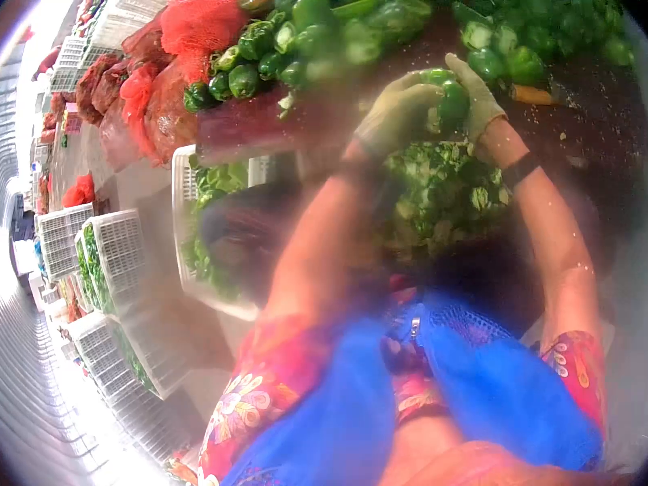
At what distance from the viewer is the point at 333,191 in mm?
304

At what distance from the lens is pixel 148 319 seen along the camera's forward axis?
38.89 inches

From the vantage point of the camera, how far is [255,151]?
1.588 feet

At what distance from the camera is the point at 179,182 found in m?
0.703

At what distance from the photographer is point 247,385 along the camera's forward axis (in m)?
0.180

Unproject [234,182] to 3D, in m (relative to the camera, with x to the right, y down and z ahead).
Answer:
(-0.253, -0.170, 0.656)

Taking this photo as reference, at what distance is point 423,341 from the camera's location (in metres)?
0.220

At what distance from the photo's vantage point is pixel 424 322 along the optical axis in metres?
0.251

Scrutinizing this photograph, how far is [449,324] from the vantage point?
0.804 ft

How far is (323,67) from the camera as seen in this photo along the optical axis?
0.376 m

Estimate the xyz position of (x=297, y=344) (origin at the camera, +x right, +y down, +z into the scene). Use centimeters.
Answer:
(-2.5, 9.5, 22.0)

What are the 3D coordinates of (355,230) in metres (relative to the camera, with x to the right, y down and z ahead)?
(0.035, -0.013, 0.277)
